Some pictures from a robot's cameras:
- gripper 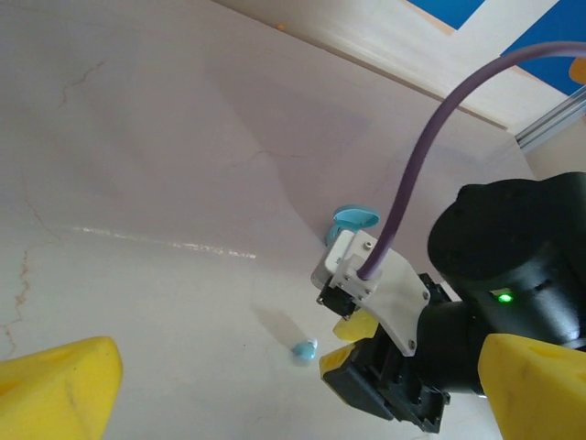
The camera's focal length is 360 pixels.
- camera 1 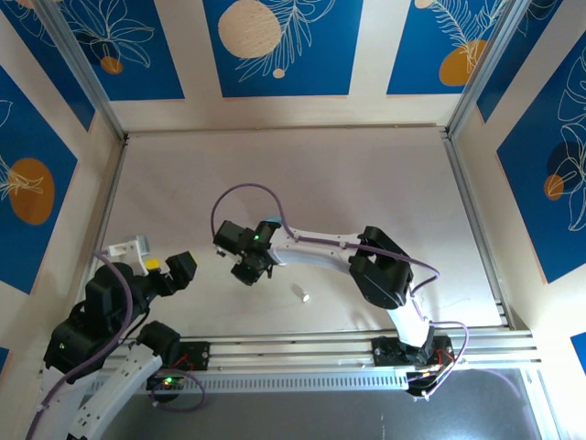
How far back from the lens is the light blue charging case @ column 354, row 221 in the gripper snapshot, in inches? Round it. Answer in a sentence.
The light blue charging case @ column 354, row 221 in the gripper snapshot appears at a camera distance of 18 inches.
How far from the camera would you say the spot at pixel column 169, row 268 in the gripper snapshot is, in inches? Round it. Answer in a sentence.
The distance from the camera to the spot at pixel column 169, row 268 in the gripper snapshot is 13 inches.
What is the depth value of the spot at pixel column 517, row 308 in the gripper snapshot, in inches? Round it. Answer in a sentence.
Along the camera's viewing axis, the spot at pixel column 517, row 308 in the gripper snapshot is 6 inches out.
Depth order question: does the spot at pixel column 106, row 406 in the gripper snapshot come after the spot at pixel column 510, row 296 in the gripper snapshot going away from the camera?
no
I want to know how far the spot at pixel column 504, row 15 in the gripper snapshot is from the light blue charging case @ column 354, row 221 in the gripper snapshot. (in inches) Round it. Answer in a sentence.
A straight line from the spot at pixel column 504, row 15 in the gripper snapshot to the light blue charging case @ column 354, row 221 in the gripper snapshot would be 22 inches long.
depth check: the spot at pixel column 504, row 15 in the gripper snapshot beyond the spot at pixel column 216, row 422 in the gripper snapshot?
yes
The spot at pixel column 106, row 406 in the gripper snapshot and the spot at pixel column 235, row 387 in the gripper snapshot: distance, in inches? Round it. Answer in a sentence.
The distance from the spot at pixel column 106, row 406 in the gripper snapshot to the spot at pixel column 235, row 387 in the gripper snapshot is 10 inches.
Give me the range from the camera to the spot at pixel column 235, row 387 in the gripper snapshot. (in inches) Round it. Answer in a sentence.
The distance from the camera to the spot at pixel column 235, row 387 in the gripper snapshot is 12 inches.
